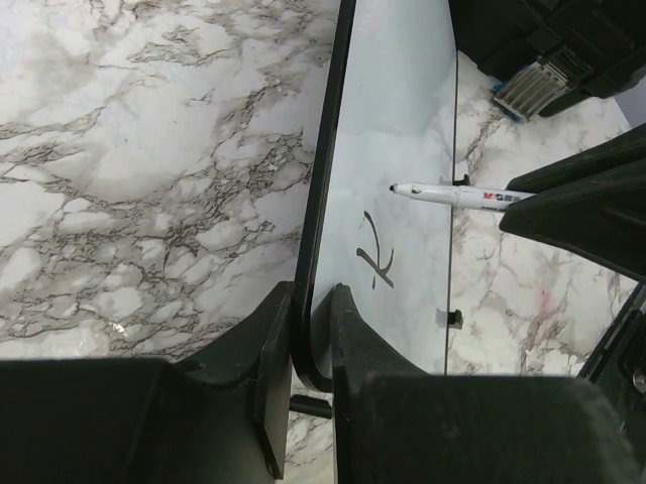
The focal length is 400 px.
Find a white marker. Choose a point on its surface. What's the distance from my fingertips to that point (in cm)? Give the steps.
Where the fingertips would meet: pixel (308, 296), depth ≈ 14.9 cm
White marker: pixel (462, 197), depth ≈ 17.5 cm
Ahead = object depth - fingertip depth = 17.5 - 14.9 = 2.6 cm
Right of the fingertips ≈ 6.7 cm
Down from the fingertips ≈ -4.1 cm
Distance = √(ahead² + right² + down²) = √(2.6² + 6.7² + (-4.1)²) = 8.3 cm
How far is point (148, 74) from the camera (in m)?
0.342
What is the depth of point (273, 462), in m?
0.090
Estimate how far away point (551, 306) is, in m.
0.495
